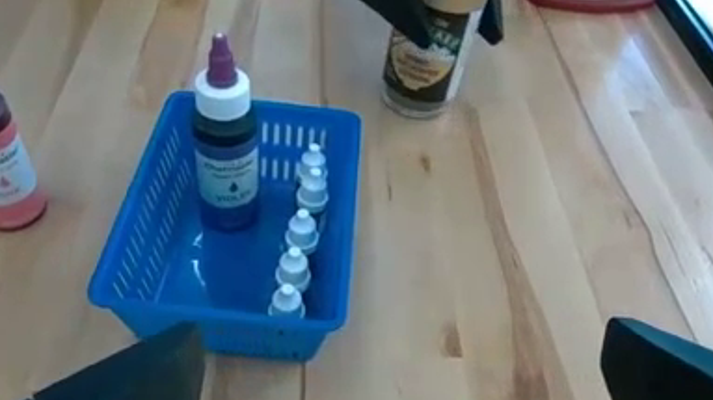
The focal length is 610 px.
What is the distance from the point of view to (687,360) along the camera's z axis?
8.4 centimetres

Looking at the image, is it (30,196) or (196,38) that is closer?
(30,196)

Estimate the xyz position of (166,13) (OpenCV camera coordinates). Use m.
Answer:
(-0.159, -0.155, 0.526)

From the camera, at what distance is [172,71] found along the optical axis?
47.1cm

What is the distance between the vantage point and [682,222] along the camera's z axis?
1.373ft

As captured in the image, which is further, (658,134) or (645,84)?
(645,84)

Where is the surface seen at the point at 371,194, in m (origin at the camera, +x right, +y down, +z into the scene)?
(0.010, -0.003, 0.404)

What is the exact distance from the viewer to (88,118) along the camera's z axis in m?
0.425

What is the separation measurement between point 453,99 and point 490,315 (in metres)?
0.203

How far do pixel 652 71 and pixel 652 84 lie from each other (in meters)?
0.022

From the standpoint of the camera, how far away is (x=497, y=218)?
1.317 ft

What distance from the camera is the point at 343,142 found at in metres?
0.364

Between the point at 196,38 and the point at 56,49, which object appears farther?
the point at 196,38

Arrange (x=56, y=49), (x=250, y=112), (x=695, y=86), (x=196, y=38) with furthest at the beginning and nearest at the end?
(x=695, y=86) → (x=196, y=38) → (x=56, y=49) → (x=250, y=112)

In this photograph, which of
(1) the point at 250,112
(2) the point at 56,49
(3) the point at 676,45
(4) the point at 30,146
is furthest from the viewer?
(3) the point at 676,45

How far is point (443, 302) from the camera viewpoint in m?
0.349

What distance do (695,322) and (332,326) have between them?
23.7cm

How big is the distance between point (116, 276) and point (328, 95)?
243 mm

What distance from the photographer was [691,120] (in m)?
0.507

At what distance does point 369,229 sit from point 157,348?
0.963 feet

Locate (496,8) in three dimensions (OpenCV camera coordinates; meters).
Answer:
(0.097, -0.133, 0.434)

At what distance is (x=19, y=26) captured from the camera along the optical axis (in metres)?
0.490

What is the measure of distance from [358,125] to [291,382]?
0.493ft
